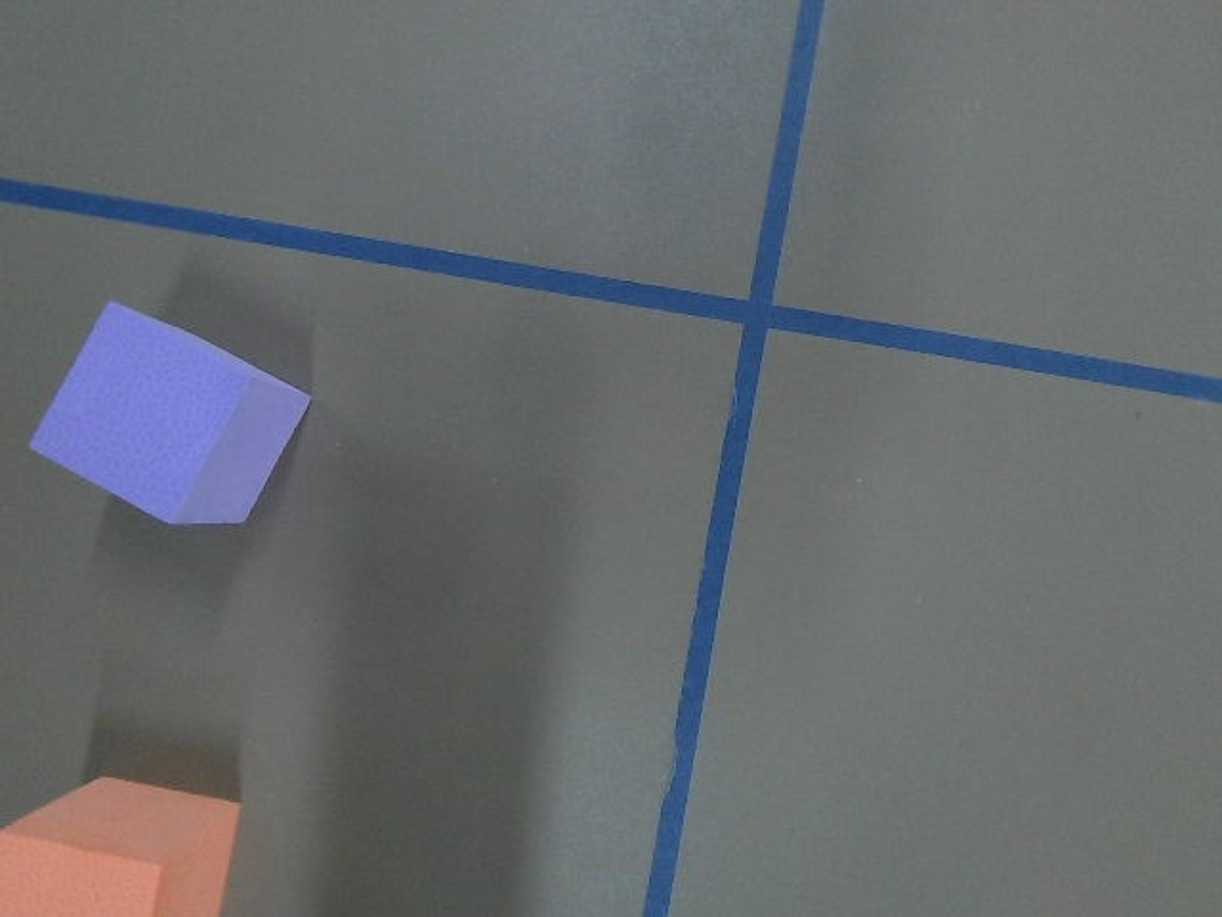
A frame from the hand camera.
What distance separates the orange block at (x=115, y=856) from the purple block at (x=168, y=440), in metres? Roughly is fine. About 0.15 metres.
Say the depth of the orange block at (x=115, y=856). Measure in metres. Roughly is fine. About 0.31 metres.
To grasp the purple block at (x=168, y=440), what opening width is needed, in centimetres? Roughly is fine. About 8 centimetres.
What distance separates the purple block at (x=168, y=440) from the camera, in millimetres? About 317 millimetres.
